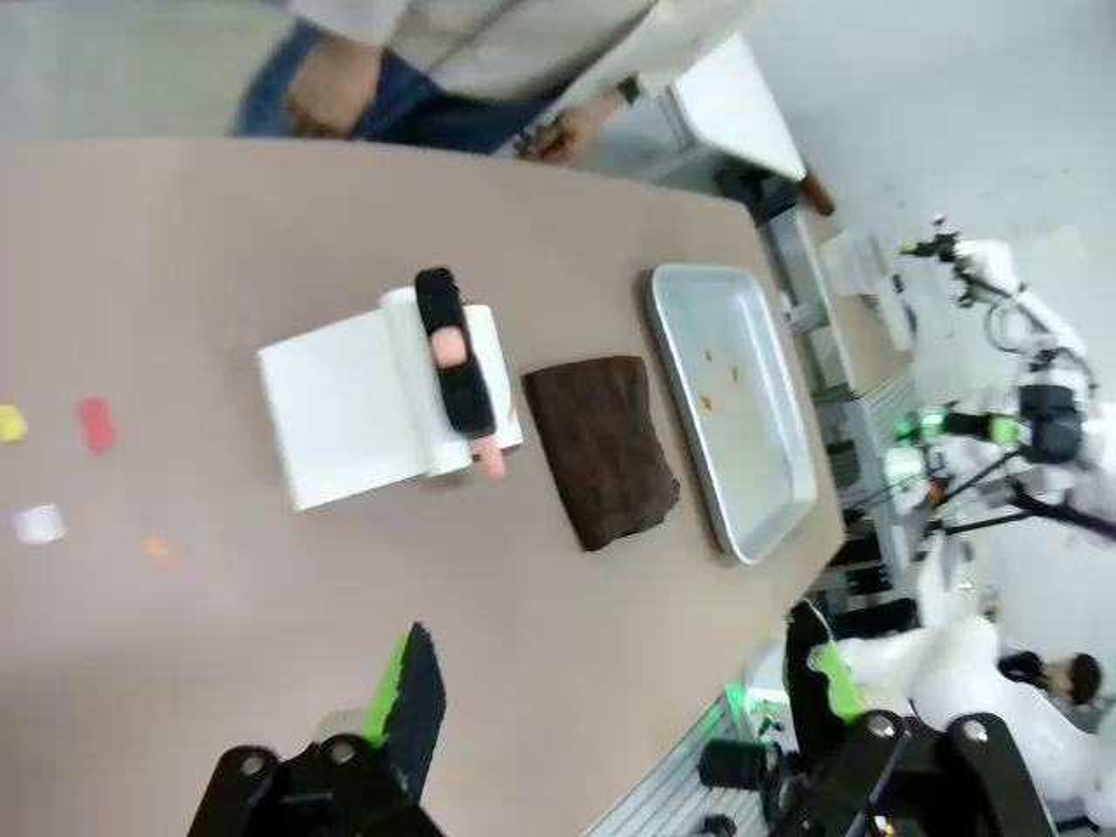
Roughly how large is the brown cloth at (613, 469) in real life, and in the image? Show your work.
Real size ≈ 16.4 cm
Opposite edges: (579, 361), (634, 532)
Apparent size = sqrt((634 - 579)^2 + (532 - 361)^2) = 180 px
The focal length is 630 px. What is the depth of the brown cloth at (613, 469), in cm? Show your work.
Depth = focal length * real size / apparent size = 630 * 16.4 / 180 = 57.4 cm
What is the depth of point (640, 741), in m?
0.538
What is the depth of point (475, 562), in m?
0.454
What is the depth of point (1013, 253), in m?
2.892
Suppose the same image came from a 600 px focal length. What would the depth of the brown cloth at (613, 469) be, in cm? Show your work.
Depth = focal length * real size / apparent size = 600 * 16.4 / 180 = 54.7 cm
